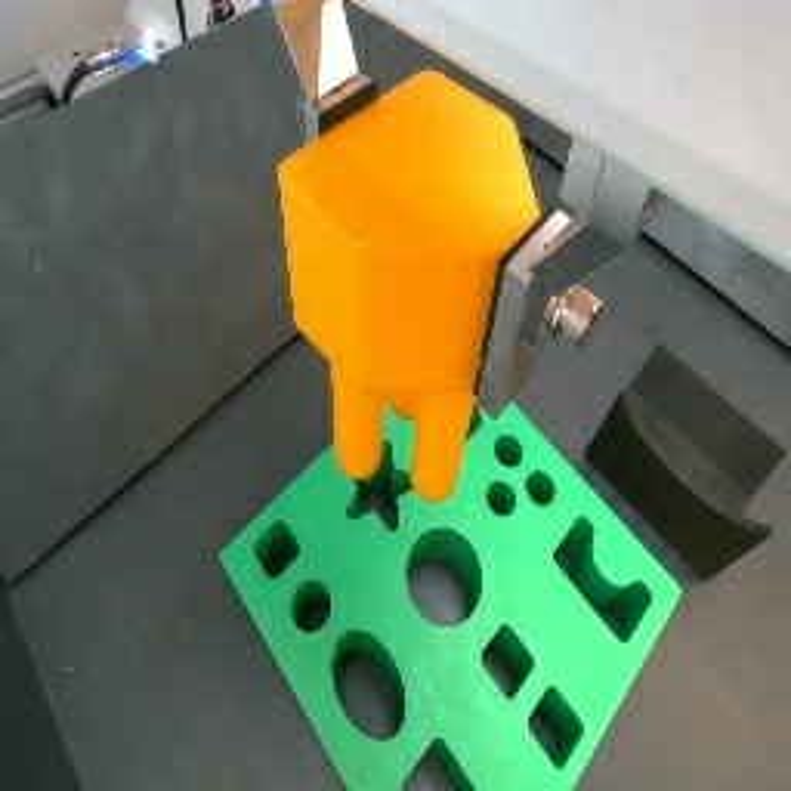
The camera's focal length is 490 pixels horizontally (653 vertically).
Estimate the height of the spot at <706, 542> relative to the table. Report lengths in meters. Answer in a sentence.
It's 0.029 m up.
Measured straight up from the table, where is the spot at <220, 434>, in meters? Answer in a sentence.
Its height is 0.000 m.
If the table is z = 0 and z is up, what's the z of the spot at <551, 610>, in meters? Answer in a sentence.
It's 0.049 m up.
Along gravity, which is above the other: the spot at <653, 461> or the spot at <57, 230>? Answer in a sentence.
The spot at <57, 230> is higher.
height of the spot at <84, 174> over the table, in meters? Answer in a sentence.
It's 0.139 m up.
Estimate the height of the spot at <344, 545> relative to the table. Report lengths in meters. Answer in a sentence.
It's 0.049 m up.
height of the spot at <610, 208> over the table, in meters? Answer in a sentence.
Its height is 0.318 m.
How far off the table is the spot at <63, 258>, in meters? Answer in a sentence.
Its height is 0.114 m.
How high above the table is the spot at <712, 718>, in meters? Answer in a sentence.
It's 0.000 m up.
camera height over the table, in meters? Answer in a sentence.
The camera is at 0.378 m.
